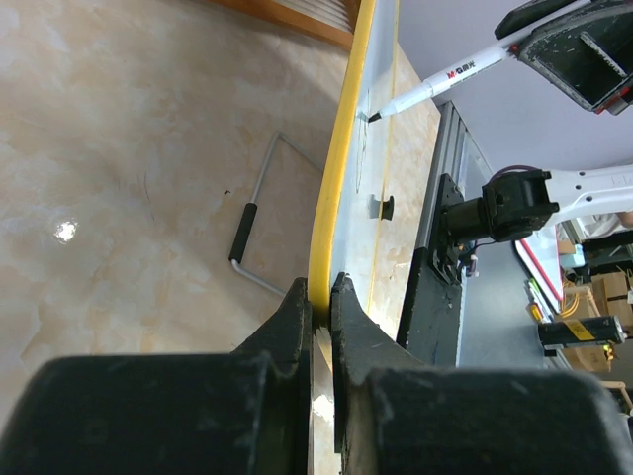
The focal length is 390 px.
What's the remaining forward stroke to the black grip @ (249, 213)? A rough figure will do. Estimated 140 mm.
What's the remaining forward stroke to the white marker @ (436, 84)? A rough figure will do. Estimated 108 mm.
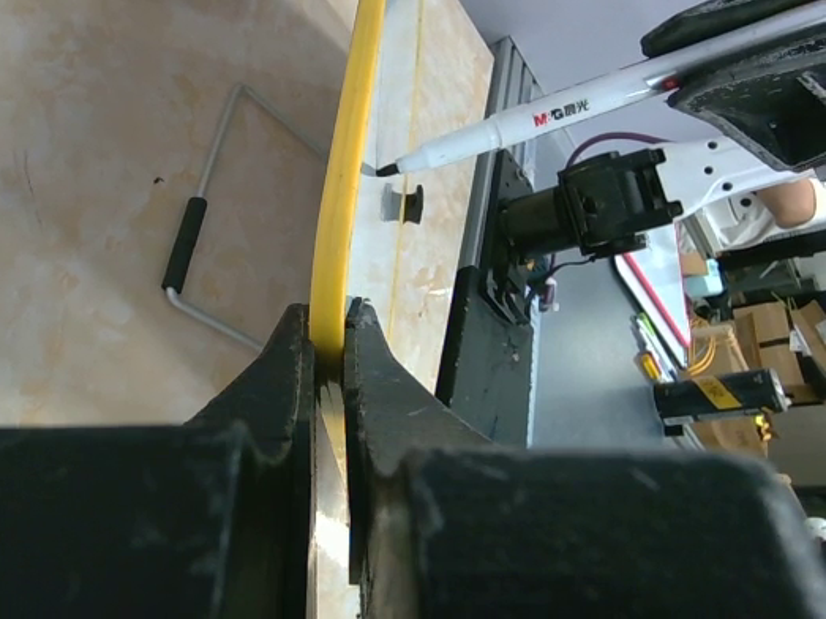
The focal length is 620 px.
What's the remaining forward stroke to the marker @ (659, 75)? A rough figure will do. Estimated 59 mm.
What's the remaining forward stroke to the black grip @ (185, 243)? A rough figure will do. Estimated 118 mm.
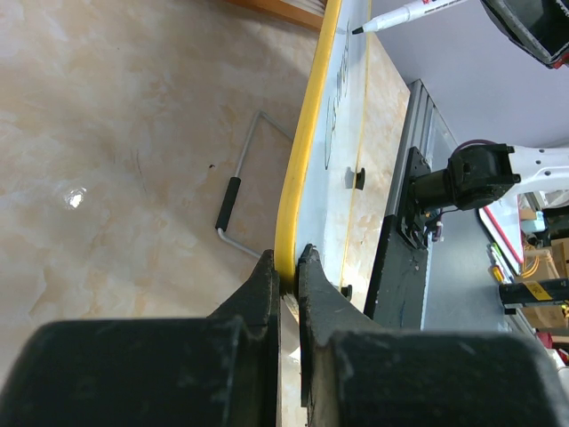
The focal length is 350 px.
What's the remaining forward stroke to the black grip @ (234, 184)? A rough figure will do. Estimated 145 mm.
What's the remaining forward stroke to the marker @ (410, 12)? A rough figure will do. Estimated 150 mm.
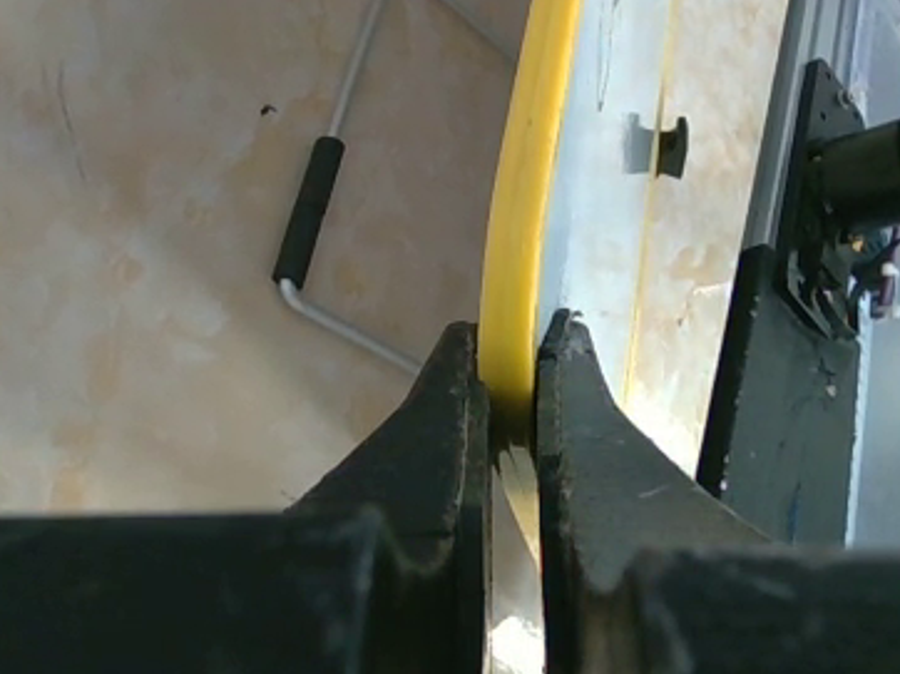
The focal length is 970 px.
What's the remaining forward stroke to the black grip @ (309, 210)? A rough figure will do. Estimated 121 mm.
